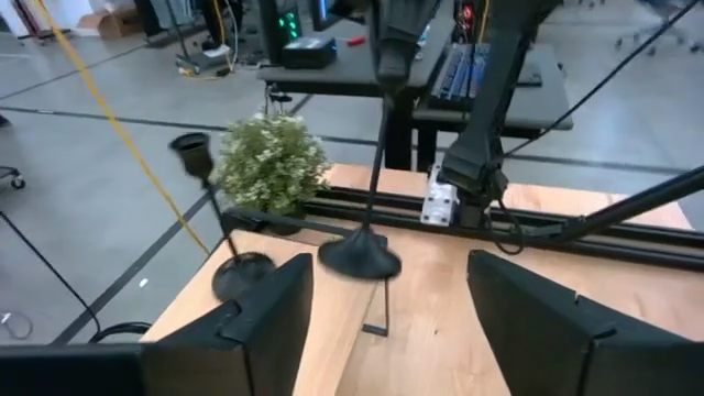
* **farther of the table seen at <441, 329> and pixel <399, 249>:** Pixel <399, 249>.
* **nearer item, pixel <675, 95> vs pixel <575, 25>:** Pixel <675, 95>.
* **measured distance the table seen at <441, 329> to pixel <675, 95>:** 3.4 meters.
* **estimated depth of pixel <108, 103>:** 3.6 meters.
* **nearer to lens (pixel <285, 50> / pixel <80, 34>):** Pixel <285, 50>.
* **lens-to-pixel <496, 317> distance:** 0.1 meters.
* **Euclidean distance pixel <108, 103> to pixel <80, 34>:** 3.1 meters.
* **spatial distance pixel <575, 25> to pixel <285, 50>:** 4.7 meters.
